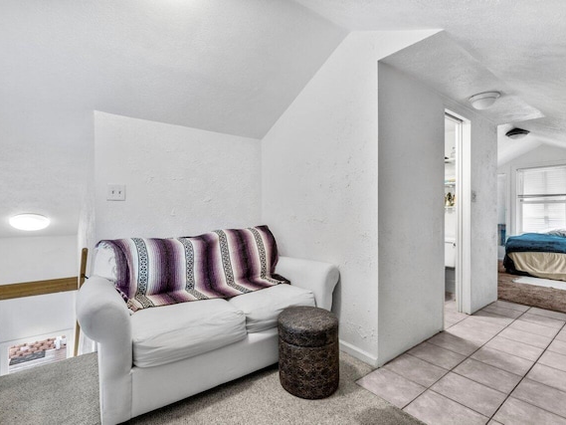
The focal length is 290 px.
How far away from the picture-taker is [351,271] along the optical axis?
2.08m

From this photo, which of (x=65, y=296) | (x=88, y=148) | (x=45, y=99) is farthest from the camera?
(x=65, y=296)

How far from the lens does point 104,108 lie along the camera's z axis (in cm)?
205

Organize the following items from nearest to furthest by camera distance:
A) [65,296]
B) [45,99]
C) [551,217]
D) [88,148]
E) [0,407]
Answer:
[0,407]
[45,99]
[88,148]
[65,296]
[551,217]

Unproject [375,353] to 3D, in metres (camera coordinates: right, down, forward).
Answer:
(0.60, 0.92, 1.93)

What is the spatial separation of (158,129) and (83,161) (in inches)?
29.6

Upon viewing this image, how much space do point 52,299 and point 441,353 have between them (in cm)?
531

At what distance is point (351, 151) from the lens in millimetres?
2058

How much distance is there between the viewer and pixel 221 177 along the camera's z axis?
2.66 metres

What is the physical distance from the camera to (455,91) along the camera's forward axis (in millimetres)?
2369

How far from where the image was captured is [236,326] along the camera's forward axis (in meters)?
1.66

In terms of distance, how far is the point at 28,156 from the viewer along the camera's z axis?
7.11ft

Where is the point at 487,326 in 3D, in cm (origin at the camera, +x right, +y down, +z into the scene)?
(177, 99, 261)

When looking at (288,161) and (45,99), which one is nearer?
(45,99)

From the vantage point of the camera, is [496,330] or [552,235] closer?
[496,330]

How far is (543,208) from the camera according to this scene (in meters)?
5.60

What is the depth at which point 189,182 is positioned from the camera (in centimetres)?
248

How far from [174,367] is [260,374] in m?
0.58

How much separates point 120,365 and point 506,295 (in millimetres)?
4052

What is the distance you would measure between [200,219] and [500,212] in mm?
6256

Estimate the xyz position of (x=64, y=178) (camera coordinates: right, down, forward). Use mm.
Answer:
(-1915, -296, 2503)

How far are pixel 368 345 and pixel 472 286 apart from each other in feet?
5.23

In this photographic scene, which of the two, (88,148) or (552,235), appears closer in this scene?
(88,148)
